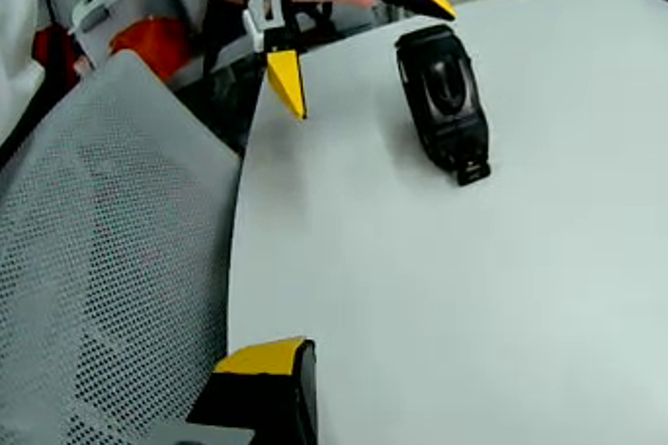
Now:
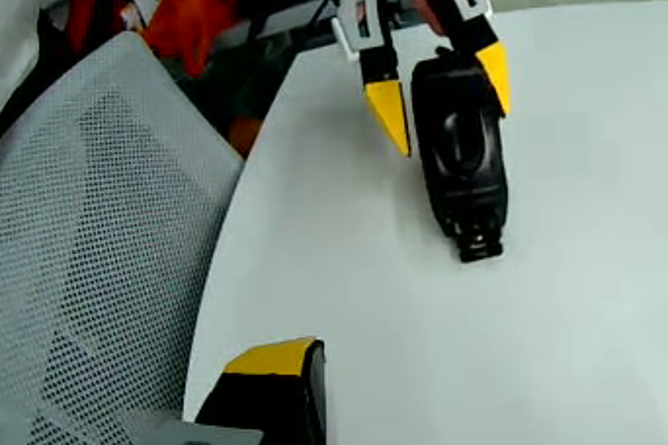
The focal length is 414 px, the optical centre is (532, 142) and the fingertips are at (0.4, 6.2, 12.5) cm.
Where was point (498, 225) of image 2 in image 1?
[484, 151]
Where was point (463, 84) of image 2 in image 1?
[442, 43]
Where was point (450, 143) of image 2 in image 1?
[440, 84]
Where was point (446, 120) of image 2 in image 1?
[436, 66]
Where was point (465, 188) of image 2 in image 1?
[454, 124]
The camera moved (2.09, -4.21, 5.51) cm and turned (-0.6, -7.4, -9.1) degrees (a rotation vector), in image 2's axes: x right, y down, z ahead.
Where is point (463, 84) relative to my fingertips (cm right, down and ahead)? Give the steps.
Same point in image 1: (442, 43)
Lens distortion: small
Without the rotation = (442, 43) rotated by (0.6, 7.4, 9.1) degrees = (513, 32)
Parallax in y = 32 - 84 = -52 px
Pixels from centre = 32 - 142 = -110 px
Depth = (focal length * move down - pixels from centre * move ahead) / parallax = (414 * (-4.21) - (-110) * 5.51) / (-52) = (-1742.94 - (-606.1)) / (-52) = -1136.84 / (-52) = 21.9 cm
Right of the camera = (x - centre x) * depth / focal length = (463 - 532) * 21.9 / 414 = -3.6 cm
Down from the camera = (y - centre y) * depth / focal length = (84 - 142) * 21.9 / 414 = -3.1 cm
Offset = (right, down, depth) - fingertips = (-3.6, -3.1, 21.9) - (0.4, 6.2, 12.5) = (-4.0, -9.3, 9.4) cm
Between the fingers? no
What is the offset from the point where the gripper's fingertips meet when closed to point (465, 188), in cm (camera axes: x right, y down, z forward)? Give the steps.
Same point in image 1: (454, 124)
Lens distortion: small
Without the rotation = (454, 124) rotated by (0.6, 7.4, 9.1) degrees = (512, 112)
Parallax in y = 112 - 188 = -76 px
Pixels from centre = 112 - 142 = -30 px
Depth = (focal length * move down - pixels from centre * move ahead) / parallax = (414 * (-4.21) - (-30) * 5.51) / (-76) = (-1742.94 - (-165.3)) / (-76) = -1577.64 / (-76) = 20.8 cm
Right of the camera = (x - centre x) * depth / focal length = (465 - 532) * 20.8 / 414 = -3.4 cm
Down from the camera = (y - centre y) * depth / focal length = (188 - 142) * 20.8 / 414 = 2.3 cm
Offset = (right, down, depth) - fingertips = (-3.4, 2.3, 20.8) - (0.4, 6.2, 12.5) = (-3.8, -3.9, 8.3) cm
Between the fingers? no
